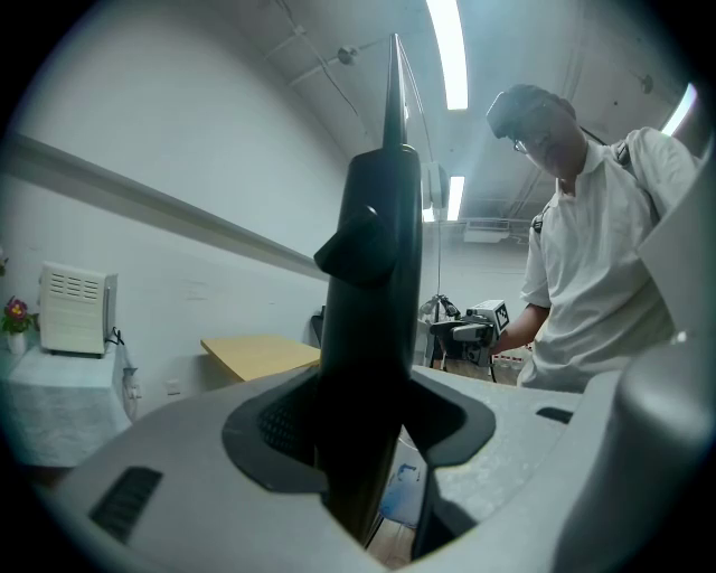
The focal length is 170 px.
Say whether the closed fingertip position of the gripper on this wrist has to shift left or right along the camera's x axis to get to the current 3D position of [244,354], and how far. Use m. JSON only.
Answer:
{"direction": "left", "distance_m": 0.663}

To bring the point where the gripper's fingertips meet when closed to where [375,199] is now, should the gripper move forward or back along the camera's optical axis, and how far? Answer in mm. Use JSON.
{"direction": "back", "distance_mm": 26}

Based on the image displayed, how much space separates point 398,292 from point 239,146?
1592 mm

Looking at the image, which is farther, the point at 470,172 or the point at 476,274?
the point at 476,274

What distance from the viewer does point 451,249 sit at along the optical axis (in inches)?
159.66

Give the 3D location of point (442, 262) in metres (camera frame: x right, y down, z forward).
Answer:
(2.120, -0.594, 4.102)

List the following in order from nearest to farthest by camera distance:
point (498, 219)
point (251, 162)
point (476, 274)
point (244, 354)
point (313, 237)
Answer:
point (244, 354), point (251, 162), point (313, 237), point (498, 219), point (476, 274)

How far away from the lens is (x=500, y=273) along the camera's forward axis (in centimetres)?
349.4

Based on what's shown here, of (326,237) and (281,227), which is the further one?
(326,237)

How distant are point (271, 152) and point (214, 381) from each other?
188.9 centimetres

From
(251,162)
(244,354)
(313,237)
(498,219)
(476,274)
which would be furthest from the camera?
(476,274)

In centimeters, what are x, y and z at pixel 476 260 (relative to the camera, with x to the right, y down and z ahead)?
(292.6, -63.9, 378.1)

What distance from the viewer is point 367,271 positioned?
7.5cm

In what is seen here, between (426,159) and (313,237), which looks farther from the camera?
(426,159)

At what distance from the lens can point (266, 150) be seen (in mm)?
1091

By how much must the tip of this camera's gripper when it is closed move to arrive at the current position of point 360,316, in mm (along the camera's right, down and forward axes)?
(-8, -39, -31)

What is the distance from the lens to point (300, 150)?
1.41 meters

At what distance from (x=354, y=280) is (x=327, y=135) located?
253.5cm

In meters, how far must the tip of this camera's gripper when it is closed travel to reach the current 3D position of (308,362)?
0.92

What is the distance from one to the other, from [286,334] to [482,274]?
14.359ft

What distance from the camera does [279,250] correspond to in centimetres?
144.4

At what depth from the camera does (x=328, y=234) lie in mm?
1997

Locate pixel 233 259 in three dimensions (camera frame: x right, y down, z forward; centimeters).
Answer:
(-93.4, -19.4, 106.9)

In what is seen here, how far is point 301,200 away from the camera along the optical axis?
1.55 m

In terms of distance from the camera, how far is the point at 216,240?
93.8 centimetres

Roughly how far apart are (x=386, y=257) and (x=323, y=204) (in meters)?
2.06

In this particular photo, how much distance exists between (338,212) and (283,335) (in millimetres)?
1652
